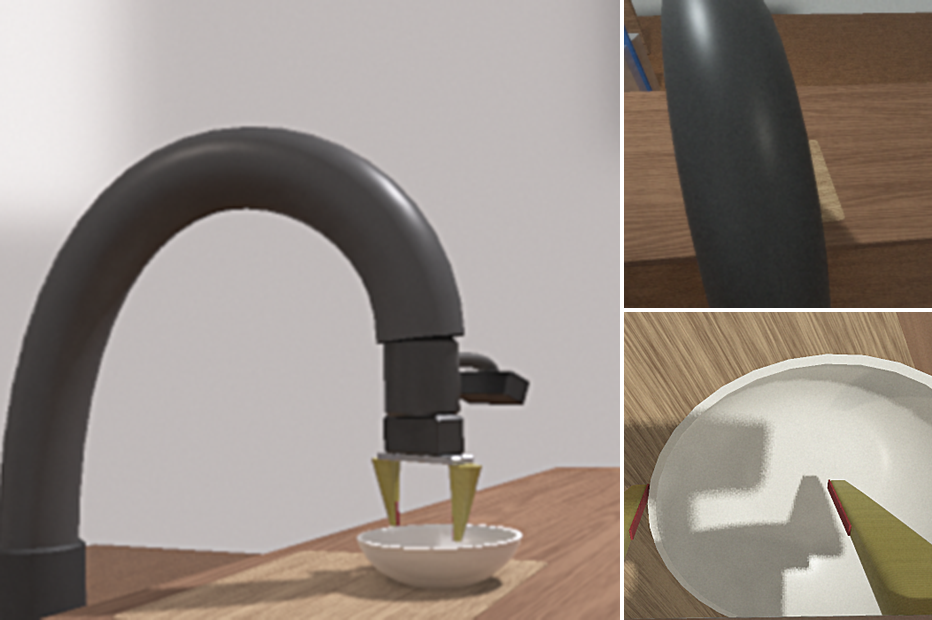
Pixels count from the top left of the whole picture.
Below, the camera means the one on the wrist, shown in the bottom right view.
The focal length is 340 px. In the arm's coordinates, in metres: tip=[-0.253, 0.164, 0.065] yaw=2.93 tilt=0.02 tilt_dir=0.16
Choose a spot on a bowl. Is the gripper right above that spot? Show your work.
Bowl: pixel (775, 468)
Where the gripper would land: (738, 451)
Offset right in the picture ≈ 0.016 m
Offset up in the picture ≈ -0.009 m
Picture right, in the arm's axes = (cos(yaw), sin(yaw)) = (cos(2.93), sin(2.93)) = (-0.978, 0.210)
Picture up, in the arm's axes = (-sin(yaw), cos(yaw)) = (-0.210, -0.978)
Move = offset right × picture right + offset up × picture up = 0.016 × (-0.978, 0.210) + (-0.009) × (-0.210, -0.978) = (-0.014, 0.012) m
New position = tip + move = (-0.253, 0.164) + (-0.014, 0.012) = (-0.267, 0.176) m
Distance to move = √((-0.014)² + 0.012²) = 0.018 m
Lined up (within 0.02 m)? 0.018 < 0.02, so yes
